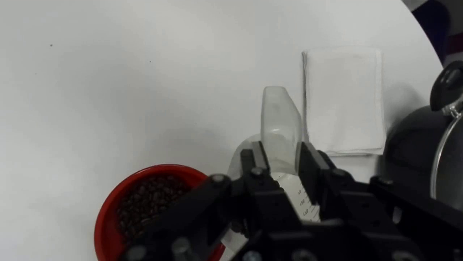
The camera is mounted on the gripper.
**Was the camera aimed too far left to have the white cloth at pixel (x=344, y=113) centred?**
Yes.

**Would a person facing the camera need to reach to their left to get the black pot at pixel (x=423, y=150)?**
Yes.

